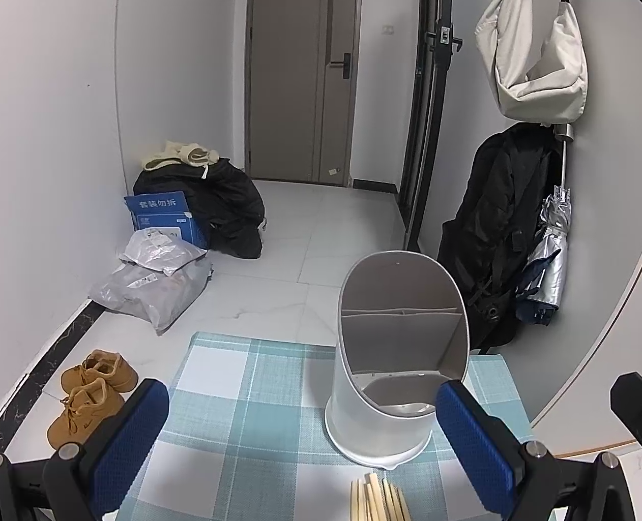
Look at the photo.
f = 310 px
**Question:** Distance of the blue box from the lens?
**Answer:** Depth: 118.5 centimetres.

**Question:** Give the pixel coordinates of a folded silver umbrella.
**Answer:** (551, 254)

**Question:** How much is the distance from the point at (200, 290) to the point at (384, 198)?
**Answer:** It's about 164.1 centimetres.

